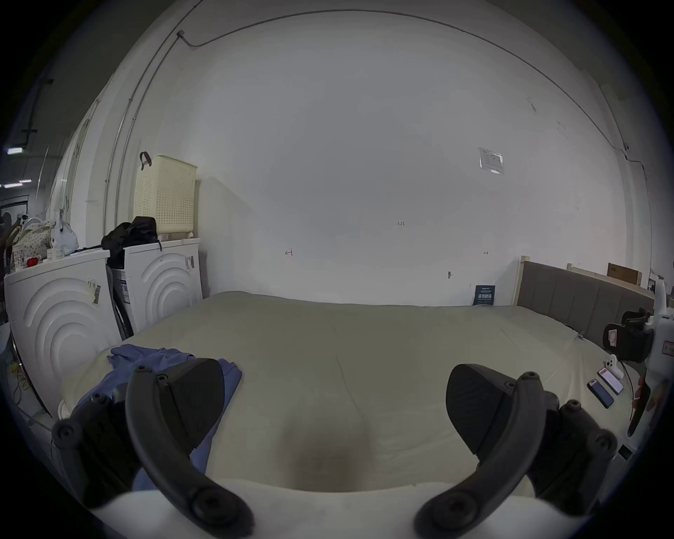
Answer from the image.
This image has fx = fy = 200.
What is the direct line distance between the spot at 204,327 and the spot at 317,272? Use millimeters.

They're about 679 millimeters apart.

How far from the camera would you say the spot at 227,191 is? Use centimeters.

Estimated at 111.0 centimeters.

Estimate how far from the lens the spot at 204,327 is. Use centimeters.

I'd say 66.7 centimeters.

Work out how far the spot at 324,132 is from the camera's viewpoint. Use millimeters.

1006 millimeters, roughly.

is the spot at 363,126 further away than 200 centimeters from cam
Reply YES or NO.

NO

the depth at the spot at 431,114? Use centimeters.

Around 93.1 centimeters.

